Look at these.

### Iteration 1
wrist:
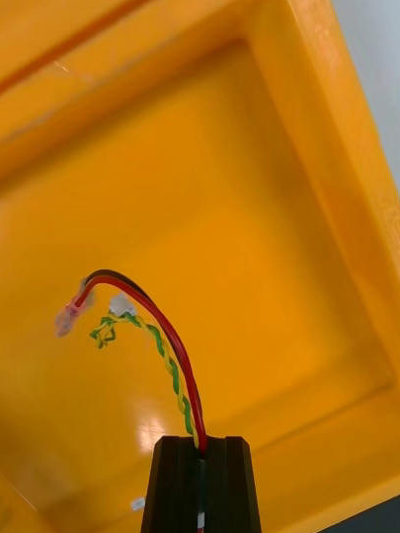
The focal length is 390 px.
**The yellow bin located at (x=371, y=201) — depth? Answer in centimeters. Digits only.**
18.6

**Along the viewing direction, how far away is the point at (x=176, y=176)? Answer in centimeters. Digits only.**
23.5


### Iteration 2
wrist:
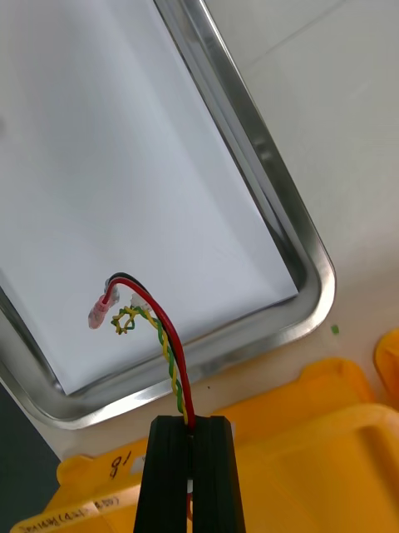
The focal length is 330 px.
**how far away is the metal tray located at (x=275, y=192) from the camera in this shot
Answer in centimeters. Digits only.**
19.6

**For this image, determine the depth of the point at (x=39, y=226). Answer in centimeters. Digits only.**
24.9


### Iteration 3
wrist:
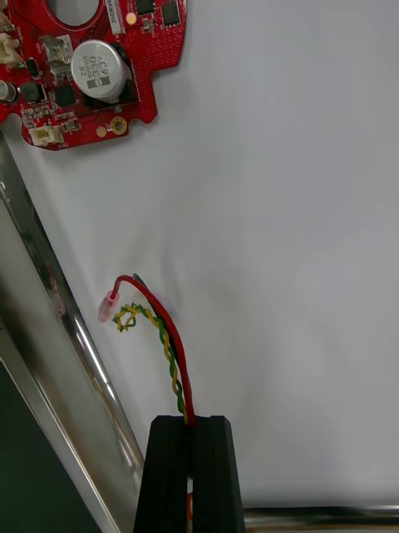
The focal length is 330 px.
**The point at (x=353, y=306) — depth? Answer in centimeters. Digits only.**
13.1


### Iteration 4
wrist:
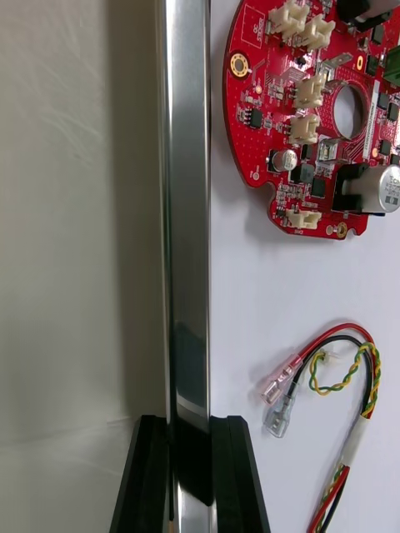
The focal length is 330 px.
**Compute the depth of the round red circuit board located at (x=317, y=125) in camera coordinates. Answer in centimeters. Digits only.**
11.6

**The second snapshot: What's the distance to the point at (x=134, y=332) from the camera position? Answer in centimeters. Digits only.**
26.2

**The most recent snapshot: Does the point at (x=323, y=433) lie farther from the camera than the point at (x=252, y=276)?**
Yes

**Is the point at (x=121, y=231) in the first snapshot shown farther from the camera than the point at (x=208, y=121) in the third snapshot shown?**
Yes

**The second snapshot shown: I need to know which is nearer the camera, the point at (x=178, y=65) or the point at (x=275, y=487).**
point at (x=178, y=65)

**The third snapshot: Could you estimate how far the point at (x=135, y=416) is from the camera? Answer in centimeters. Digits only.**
17.3

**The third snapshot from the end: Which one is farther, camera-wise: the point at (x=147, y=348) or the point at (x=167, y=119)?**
point at (x=147, y=348)

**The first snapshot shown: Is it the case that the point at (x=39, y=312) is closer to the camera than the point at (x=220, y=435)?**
Yes

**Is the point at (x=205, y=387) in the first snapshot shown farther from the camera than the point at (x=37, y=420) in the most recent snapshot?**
Yes

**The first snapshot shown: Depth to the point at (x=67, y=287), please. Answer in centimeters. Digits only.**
25.2

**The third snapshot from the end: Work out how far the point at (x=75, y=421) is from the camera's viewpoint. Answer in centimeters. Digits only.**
26.0

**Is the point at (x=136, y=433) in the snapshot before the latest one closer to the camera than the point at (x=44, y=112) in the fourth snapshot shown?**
No

